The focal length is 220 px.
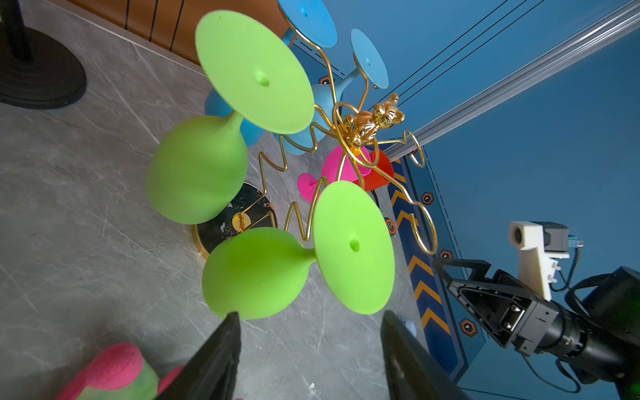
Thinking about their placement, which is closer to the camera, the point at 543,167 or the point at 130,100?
the point at 130,100

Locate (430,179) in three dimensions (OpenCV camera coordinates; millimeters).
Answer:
(436, -59, 827)

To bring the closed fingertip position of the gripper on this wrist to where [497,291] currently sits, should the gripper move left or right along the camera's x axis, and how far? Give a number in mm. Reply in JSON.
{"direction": "right", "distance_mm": 216}

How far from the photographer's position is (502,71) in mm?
642

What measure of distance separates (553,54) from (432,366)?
89.7 centimetres

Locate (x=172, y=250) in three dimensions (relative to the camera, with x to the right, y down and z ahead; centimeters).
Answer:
(-21.0, 7.7, 33.9)

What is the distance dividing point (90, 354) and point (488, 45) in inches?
36.33

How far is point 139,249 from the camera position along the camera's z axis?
31.4 centimetres

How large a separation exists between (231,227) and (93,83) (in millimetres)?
293

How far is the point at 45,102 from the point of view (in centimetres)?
29.2

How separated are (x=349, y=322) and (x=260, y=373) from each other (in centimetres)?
23.1

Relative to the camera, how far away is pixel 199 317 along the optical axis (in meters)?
0.333

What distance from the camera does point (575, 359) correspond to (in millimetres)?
265

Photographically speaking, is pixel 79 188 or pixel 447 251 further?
pixel 447 251

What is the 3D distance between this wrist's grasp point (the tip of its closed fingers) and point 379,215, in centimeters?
9.5

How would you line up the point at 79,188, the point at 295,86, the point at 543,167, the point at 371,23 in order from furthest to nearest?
the point at 543,167 > the point at 371,23 > the point at 79,188 > the point at 295,86

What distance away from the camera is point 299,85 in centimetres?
15.2

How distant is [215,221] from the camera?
374 millimetres

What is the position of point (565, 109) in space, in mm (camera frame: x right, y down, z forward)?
(665, -212, 587)

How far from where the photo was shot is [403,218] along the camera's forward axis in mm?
876

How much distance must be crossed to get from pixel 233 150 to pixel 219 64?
0.245 feet

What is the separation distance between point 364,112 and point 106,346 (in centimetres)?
37.9

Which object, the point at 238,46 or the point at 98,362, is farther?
the point at 98,362

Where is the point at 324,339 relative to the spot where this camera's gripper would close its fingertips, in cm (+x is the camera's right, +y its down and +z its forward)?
(2.6, 22.4, 36.6)

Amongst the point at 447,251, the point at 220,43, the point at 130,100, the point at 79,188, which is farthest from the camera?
the point at 447,251

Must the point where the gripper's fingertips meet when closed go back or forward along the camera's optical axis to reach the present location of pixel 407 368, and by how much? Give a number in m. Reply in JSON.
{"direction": "back", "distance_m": 0.021}

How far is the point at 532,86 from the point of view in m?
0.644
